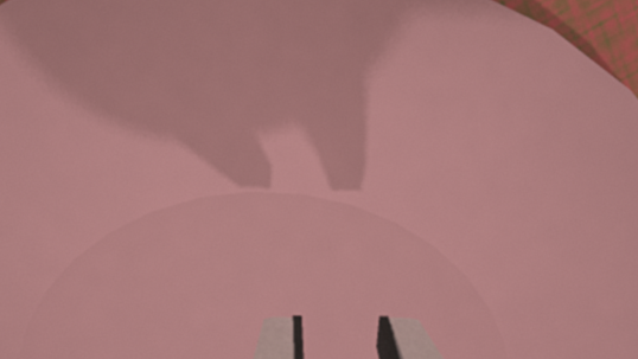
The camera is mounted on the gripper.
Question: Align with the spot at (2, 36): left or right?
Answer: Looks like left.

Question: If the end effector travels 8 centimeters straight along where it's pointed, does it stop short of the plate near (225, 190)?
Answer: No.

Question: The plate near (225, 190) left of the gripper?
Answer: Yes.

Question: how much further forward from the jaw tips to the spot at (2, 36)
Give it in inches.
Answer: 1.1 inches from the fingertips.

